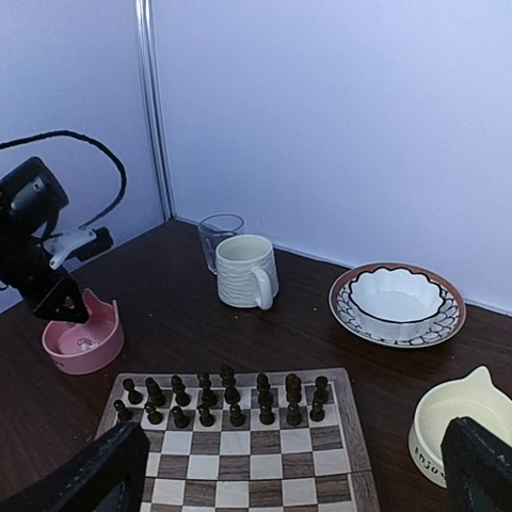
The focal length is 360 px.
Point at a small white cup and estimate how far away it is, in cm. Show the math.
Position in the image: (248, 248)
Edges: (246, 235), (246, 307)
Size in the image = 307 − 235 = 72 px
True size ≈ 12.2 cm
Depth = focal length × true size ÷ size in the image = 360 × 12.2 ÷ 72 = 61.0 cm
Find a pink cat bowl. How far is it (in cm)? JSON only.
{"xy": [96, 346], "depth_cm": 47.1}
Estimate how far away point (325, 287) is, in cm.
61.7
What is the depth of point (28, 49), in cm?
51.0
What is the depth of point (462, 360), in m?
0.447
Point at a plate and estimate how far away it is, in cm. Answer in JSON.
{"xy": [449, 320], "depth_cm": 46.7}
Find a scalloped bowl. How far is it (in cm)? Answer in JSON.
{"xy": [397, 303], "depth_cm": 53.8}
